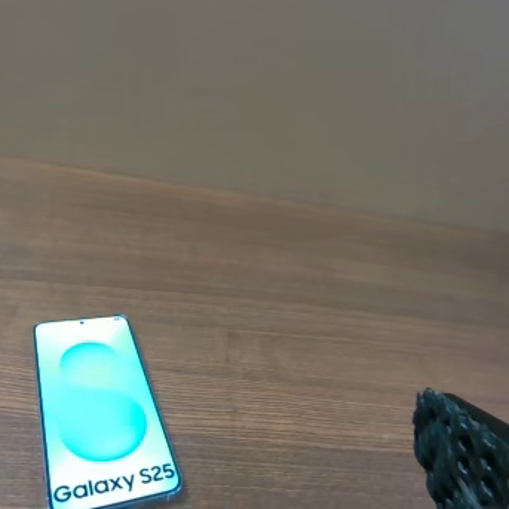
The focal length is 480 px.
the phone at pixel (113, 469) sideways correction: left 1.8 in
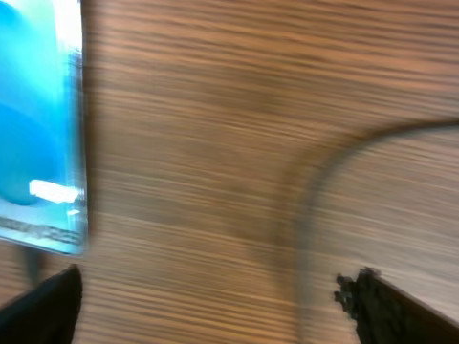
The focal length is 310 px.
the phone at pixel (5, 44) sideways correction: left 3.5 in
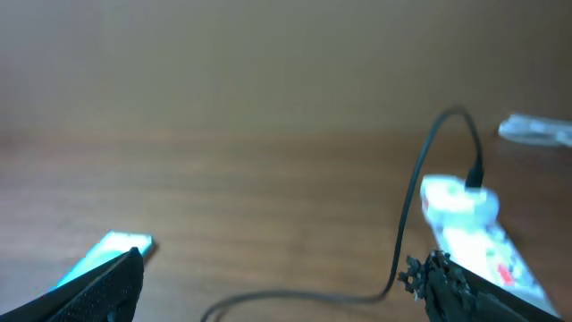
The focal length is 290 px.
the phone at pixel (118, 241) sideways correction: left 7.8 in
